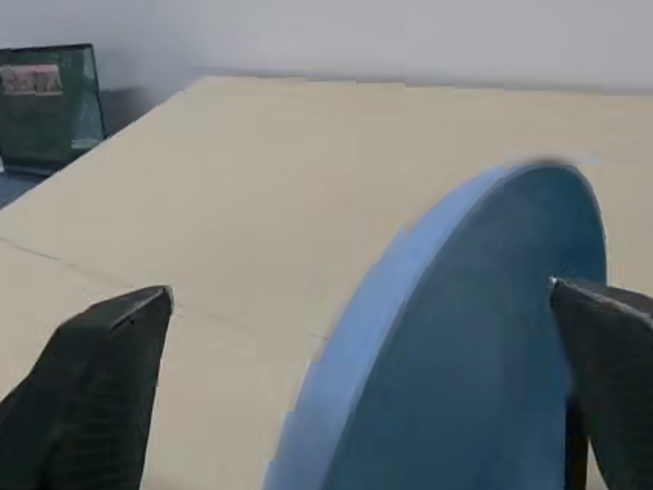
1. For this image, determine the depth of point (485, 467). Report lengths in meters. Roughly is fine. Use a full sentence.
The camera is separated from point (485, 467) by 0.20m.
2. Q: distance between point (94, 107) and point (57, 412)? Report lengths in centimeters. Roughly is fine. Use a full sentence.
The real-world distance between point (94, 107) and point (57, 412) is approximately 97cm.
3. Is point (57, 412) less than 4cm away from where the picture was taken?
no
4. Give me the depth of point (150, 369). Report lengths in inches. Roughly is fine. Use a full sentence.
From the viewpoint of this photo, point (150, 369) is 4in away.
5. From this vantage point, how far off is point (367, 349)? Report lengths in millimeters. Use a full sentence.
Point (367, 349) sits 103mm from the camera.
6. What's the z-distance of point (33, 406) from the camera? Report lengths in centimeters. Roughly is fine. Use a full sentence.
From the lens, point (33, 406) is about 6cm away.
